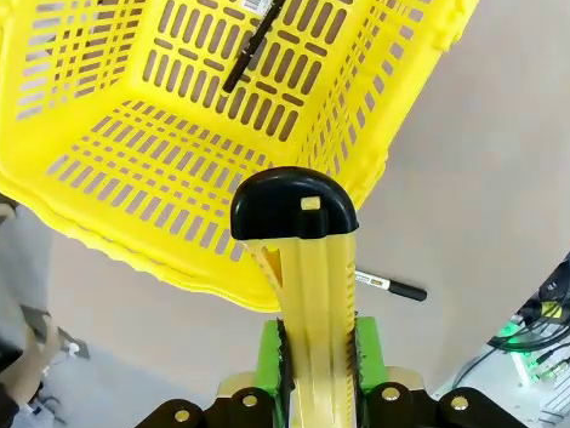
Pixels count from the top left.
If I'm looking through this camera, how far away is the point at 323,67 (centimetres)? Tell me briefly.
Somewhere near 39.3 cm.
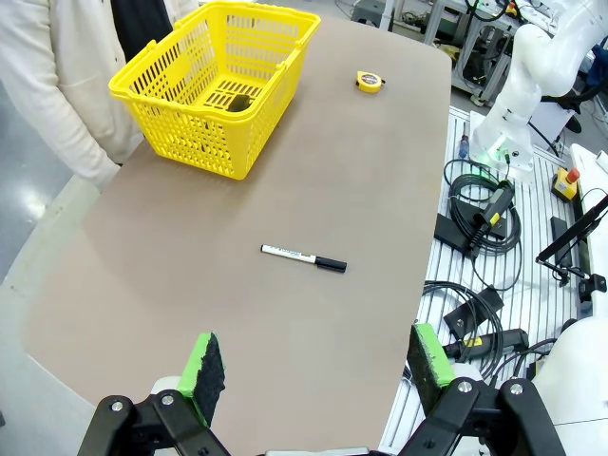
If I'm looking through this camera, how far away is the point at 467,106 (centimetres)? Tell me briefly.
Somewhere near 221.6 cm.
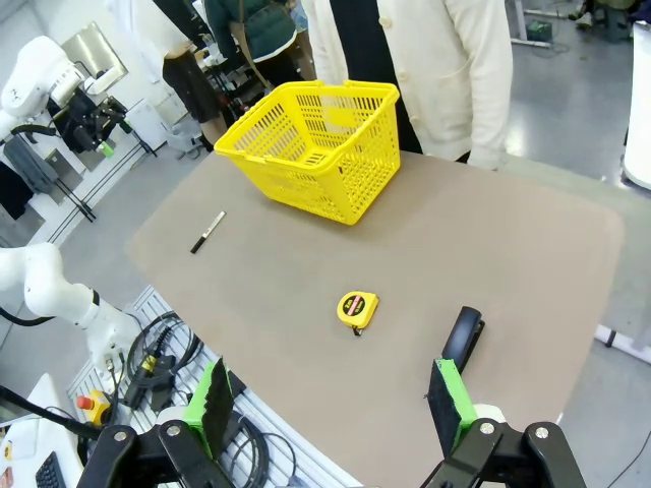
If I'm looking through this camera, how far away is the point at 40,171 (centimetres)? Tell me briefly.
Somewhere near 302.2 cm.
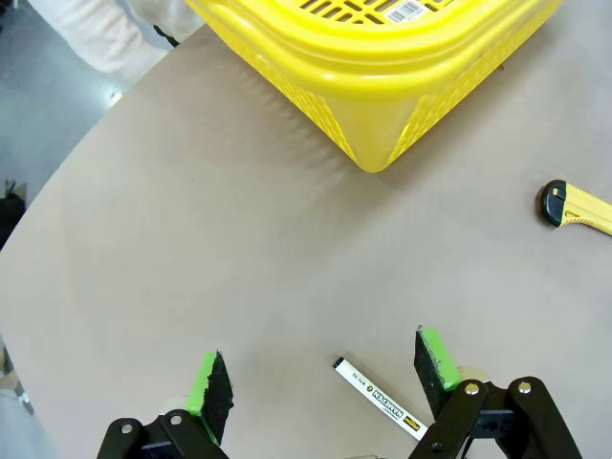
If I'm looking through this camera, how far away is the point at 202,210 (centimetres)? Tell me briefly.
Somewhere near 26.4 cm.
